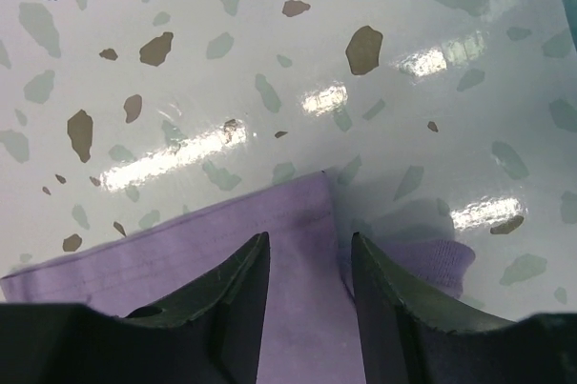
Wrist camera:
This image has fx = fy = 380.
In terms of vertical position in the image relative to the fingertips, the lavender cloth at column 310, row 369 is further down.
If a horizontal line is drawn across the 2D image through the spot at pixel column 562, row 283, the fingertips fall above it.
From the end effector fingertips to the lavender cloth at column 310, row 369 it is 0.08 m.
